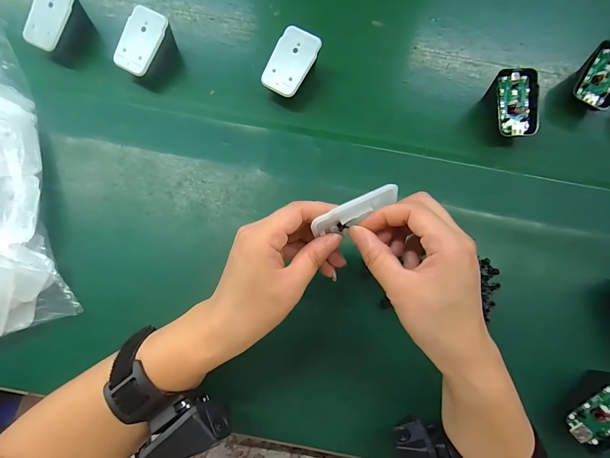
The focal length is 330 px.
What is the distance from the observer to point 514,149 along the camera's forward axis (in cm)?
36.3

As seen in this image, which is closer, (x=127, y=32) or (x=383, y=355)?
(x=383, y=355)

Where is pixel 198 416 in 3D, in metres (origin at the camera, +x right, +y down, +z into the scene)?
(-0.073, 0.129, 0.223)

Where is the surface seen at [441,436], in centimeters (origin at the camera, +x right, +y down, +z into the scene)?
(10.6, 16.0, 25.2)

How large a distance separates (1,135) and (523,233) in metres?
0.518

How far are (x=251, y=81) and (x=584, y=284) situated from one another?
1.331ft

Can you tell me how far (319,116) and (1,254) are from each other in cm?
32.8

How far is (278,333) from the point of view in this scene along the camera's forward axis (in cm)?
31.3

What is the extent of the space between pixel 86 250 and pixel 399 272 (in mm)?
295

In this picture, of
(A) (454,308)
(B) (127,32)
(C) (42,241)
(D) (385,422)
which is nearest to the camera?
(A) (454,308)

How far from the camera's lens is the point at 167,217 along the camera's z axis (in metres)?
0.331

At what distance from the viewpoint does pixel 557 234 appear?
328 millimetres

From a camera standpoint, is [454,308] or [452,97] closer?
[454,308]

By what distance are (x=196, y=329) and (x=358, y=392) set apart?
0.527 feet

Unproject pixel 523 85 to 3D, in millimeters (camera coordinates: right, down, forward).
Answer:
(229, -150, 340)

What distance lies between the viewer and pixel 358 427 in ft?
0.928

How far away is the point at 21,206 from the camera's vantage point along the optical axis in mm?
299

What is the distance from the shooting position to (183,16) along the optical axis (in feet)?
1.278

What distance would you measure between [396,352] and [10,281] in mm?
343

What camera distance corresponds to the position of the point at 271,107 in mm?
367

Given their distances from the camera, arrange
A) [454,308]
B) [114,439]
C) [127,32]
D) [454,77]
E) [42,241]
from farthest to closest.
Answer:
1. [454,77]
2. [127,32]
3. [42,241]
4. [114,439]
5. [454,308]

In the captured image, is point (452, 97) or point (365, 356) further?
point (452, 97)

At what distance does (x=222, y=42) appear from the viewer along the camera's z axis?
0.385 metres
